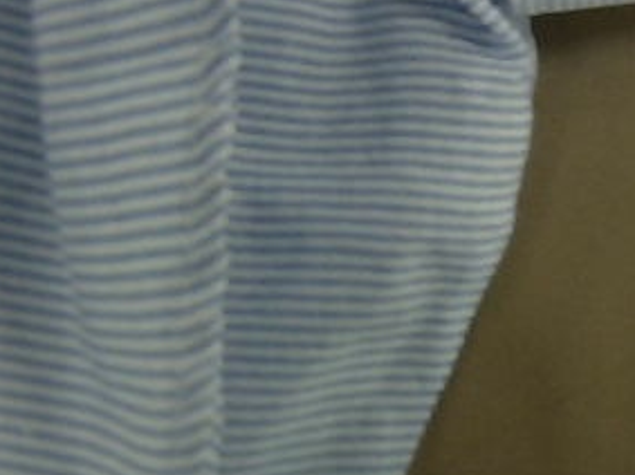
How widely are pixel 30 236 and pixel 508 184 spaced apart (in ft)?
0.269

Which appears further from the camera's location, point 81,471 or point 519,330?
point 519,330

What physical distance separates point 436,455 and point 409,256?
1.53 inches

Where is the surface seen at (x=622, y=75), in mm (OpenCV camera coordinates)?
(61, -33, 203)

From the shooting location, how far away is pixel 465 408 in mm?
194

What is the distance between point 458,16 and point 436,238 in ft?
0.132

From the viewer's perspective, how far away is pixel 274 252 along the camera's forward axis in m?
0.178

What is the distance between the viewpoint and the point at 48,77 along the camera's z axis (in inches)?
6.77

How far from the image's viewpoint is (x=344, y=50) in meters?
0.183

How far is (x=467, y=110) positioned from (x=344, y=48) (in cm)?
2.4

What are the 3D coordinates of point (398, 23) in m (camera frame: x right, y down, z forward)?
(0.014, -0.038, 0.184)

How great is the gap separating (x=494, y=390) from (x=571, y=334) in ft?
0.063

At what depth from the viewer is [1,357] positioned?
0.561 ft

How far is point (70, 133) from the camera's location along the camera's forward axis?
17.1cm

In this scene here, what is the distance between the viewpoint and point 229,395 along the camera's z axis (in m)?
0.177

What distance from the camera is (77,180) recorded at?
0.560 ft

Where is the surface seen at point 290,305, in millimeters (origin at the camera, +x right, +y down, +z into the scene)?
(-5, 12, 179)

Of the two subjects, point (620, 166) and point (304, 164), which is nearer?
point (304, 164)

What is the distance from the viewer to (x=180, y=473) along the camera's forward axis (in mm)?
172

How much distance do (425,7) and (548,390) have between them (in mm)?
77
